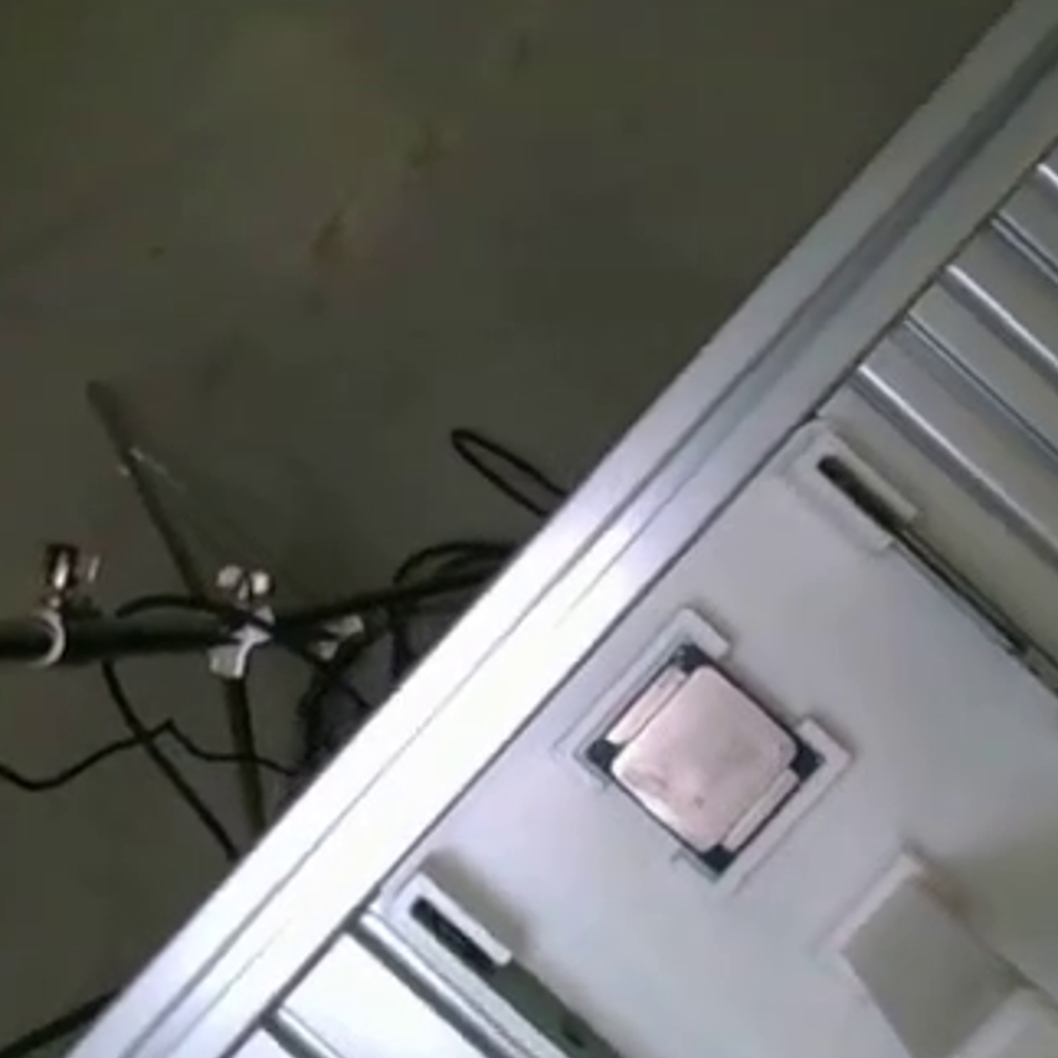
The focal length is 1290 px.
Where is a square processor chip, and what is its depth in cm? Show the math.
Pixel: (699, 751)
Edges: (637, 698), (771, 818)
Apparent size = √((771 - 637)² + (818 - 698)²) = 180 px
Real size ≈ 5.1 cm
Distance from the camera = focal length · real size / apparent size = 1290 · 5.1 / 180 = 36.5 cm
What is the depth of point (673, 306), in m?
1.231
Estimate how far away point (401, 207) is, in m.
1.257
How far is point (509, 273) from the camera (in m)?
1.246
